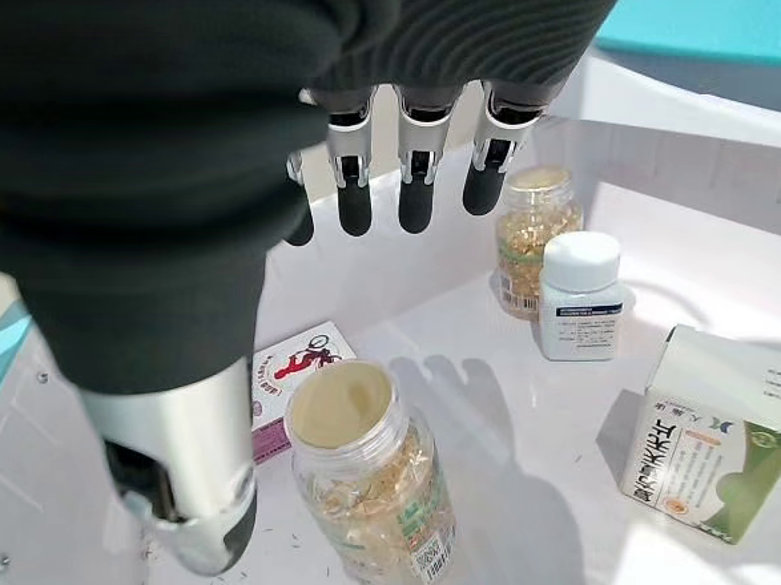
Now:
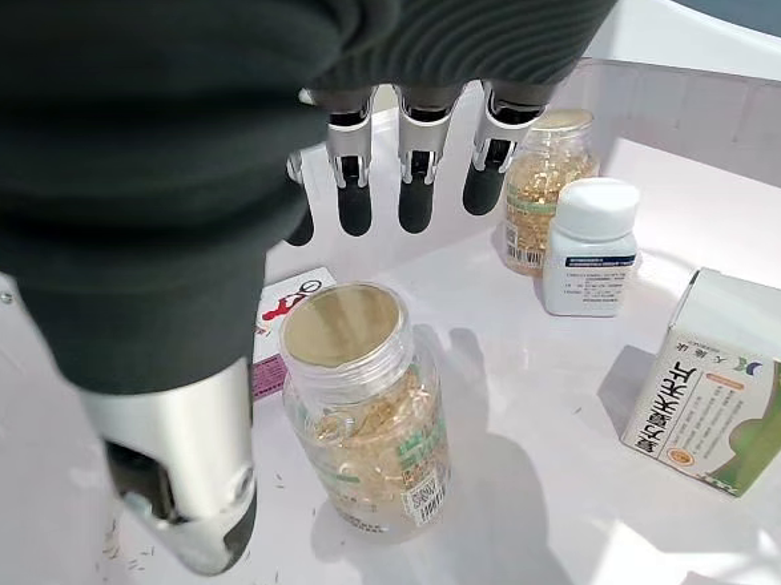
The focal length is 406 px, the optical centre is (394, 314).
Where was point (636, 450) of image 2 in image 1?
[634, 499]
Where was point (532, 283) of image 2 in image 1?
[530, 327]
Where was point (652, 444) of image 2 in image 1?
[648, 494]
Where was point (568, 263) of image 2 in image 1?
[559, 313]
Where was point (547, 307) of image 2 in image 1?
[544, 352]
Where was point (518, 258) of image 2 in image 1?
[514, 304]
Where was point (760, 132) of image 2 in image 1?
[731, 182]
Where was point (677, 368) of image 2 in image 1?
[659, 425]
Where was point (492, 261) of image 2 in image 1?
[491, 304]
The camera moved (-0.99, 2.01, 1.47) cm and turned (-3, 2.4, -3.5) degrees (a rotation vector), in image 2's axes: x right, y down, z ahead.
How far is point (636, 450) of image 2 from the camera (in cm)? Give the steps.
Match in image 1: (634, 499)
Lens distortion: small
With the camera's turn undone = (634, 499) rotated by (3, -2.4, 3.5) degrees = (596, 483)
Parallax in x = 596 - 636 = -40 px
Pixels from centre = 596 - 394 = 202 px
Depth = (focal length * move right - pixels from centre * move ahead) / parallax = (406 * (-0.99) - 202 * 1.47) / (-40) = (-401.94 - 296.94) / (-40) = -698.88 / (-40) = 17.5 cm
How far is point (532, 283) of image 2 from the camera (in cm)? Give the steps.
Match in image 1: (530, 327)
Lens distortion: small
With the camera's turn undone = (530, 327) rotated by (3, -2.4, 3.5) degrees = (511, 313)
Parallax in y = 313 - 283 = 30 px
Pixels from centre = 313 - 314 = -1 px
Depth = (focal length * move down - pixels from centre * move ahead) / parallax = (406 * 2.01 - (-1) * 1.47) / 30 = (816.06 - (-1.47)) / 30 = 817.53 / 30 = 27.3 cm
